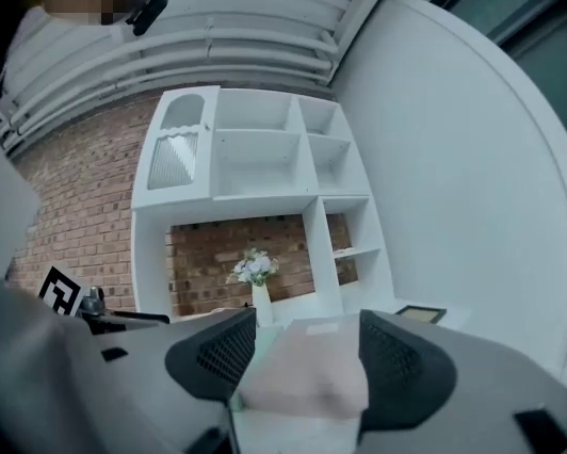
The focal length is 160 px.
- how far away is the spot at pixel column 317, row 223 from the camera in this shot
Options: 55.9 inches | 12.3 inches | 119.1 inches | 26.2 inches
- 26.2 inches
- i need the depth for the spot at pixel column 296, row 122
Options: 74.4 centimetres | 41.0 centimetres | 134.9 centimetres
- 74.4 centimetres
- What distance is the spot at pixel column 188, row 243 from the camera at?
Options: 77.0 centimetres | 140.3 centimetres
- 77.0 centimetres
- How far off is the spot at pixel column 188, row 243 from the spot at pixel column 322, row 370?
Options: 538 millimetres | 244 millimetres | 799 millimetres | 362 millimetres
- 799 millimetres
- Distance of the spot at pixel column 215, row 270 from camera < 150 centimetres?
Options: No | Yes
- Yes
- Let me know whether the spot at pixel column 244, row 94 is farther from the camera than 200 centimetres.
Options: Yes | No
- No
